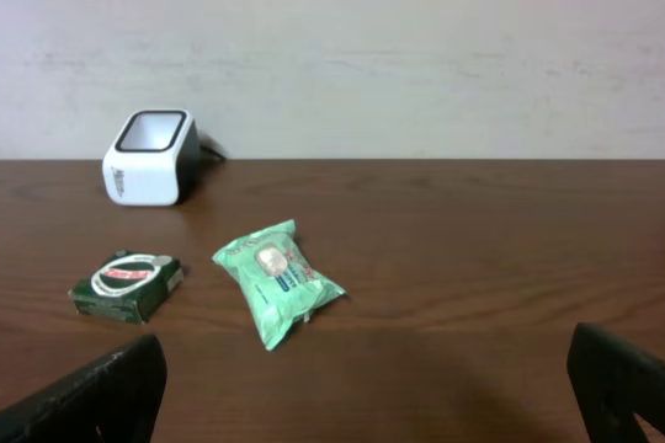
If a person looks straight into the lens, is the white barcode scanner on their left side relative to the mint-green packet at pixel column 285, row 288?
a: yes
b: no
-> b: no
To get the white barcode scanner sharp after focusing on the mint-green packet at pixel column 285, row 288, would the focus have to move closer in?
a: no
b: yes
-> a: no
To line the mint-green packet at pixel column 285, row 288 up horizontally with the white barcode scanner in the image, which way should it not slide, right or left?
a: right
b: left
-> a: right
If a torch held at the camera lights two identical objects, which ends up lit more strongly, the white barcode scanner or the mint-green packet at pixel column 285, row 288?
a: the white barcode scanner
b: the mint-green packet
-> b: the mint-green packet
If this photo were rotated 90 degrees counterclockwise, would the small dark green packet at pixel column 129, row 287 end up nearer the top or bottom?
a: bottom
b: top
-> a: bottom
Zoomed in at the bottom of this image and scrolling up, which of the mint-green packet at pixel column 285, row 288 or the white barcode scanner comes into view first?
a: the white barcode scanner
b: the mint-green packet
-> b: the mint-green packet
